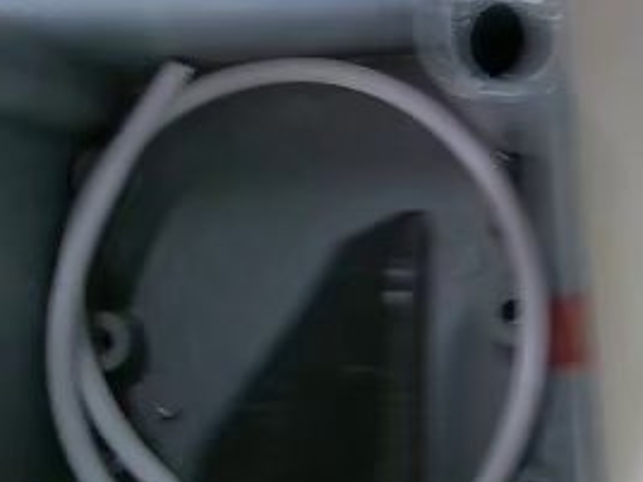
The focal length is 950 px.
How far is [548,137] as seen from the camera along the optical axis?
8.1cm

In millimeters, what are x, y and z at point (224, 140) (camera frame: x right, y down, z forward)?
(-12, -13, 120)

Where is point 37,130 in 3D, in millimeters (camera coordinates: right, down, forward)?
(-34, -13, 118)

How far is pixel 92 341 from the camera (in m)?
0.124

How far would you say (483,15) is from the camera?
0.273ft

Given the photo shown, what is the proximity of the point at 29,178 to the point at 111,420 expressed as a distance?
0.101 ft

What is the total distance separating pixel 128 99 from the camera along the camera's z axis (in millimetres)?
124

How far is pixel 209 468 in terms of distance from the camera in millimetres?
70

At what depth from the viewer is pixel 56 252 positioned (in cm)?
12.2

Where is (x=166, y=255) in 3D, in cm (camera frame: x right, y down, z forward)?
(-1.9, 0.2, 12.4)

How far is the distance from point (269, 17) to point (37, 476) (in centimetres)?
6.0

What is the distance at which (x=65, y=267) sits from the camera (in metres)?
0.120

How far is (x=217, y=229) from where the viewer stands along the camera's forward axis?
0.399 feet

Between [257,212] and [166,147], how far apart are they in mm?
15

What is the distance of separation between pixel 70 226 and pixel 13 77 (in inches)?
0.81

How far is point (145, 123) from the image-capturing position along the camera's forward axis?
0.118 m
